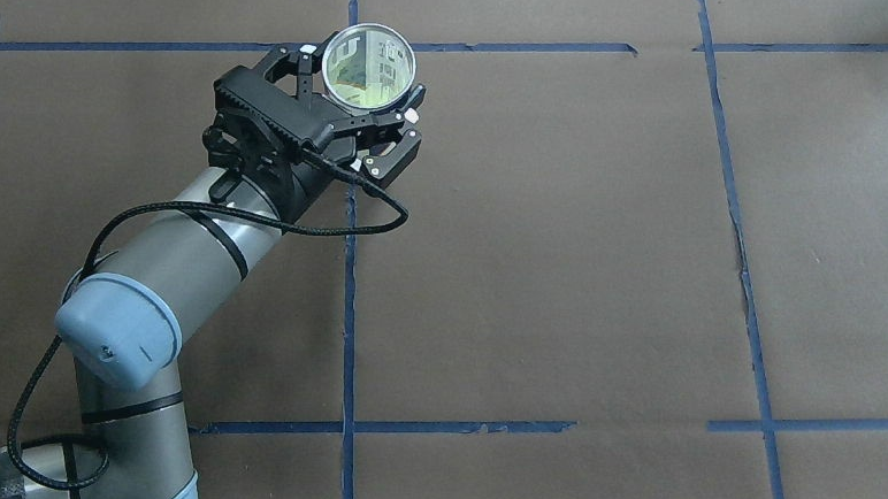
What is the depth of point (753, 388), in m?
0.770
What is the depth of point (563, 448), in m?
0.751
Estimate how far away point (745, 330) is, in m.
0.790
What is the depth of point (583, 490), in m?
0.738
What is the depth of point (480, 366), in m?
0.774
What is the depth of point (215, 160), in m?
0.576
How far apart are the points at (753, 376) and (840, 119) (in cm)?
30.1
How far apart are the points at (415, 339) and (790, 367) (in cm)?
36.5
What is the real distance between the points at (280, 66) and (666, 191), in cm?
43.7
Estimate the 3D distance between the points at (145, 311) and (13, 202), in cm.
39.8
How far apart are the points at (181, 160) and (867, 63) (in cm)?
76.2
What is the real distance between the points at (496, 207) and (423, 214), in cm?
7.5
